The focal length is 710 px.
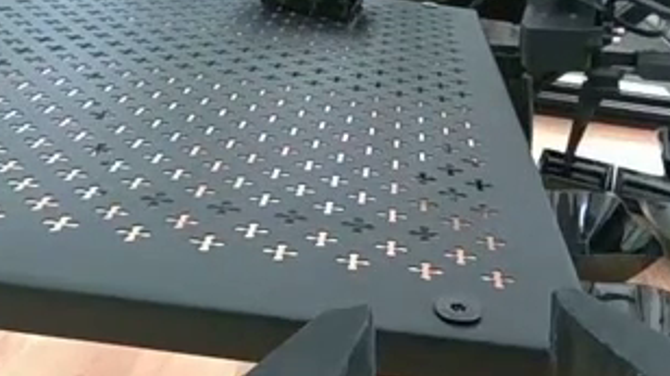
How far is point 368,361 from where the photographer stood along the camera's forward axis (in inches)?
3.65

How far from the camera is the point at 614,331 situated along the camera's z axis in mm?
84

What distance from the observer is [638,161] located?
0.690 metres

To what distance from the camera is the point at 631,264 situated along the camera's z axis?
0.410 metres

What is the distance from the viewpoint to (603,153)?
702 millimetres

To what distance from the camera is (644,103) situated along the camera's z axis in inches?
31.77

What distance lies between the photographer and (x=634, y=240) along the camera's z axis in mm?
426

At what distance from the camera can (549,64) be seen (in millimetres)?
494
